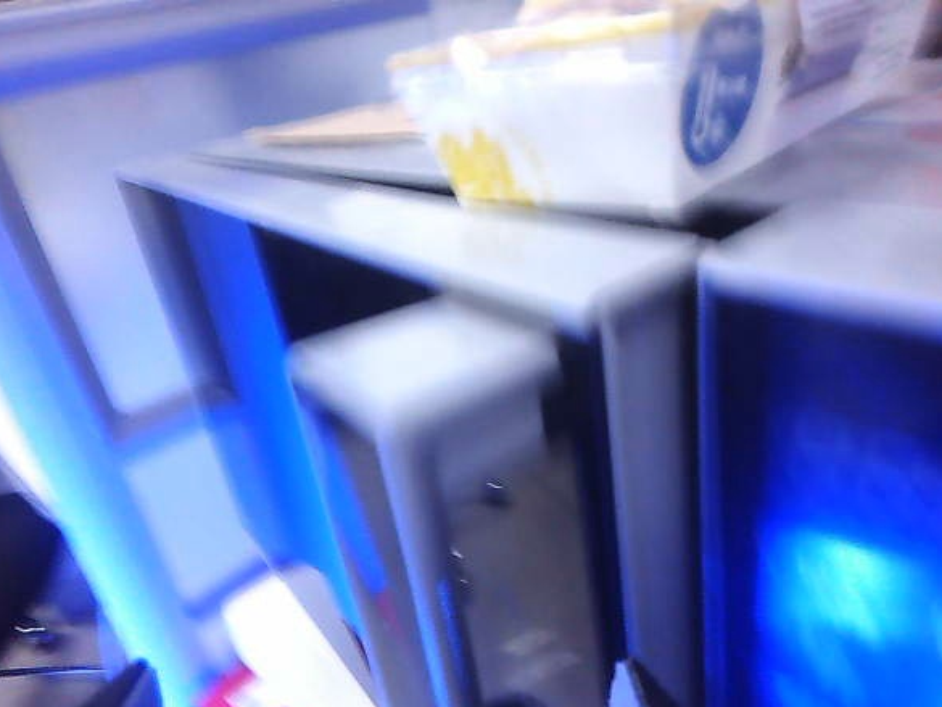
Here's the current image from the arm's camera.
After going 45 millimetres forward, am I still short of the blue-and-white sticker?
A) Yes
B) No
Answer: A
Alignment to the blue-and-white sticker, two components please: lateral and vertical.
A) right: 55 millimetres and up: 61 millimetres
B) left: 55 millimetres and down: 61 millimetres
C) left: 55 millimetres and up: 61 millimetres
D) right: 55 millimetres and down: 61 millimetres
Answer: A
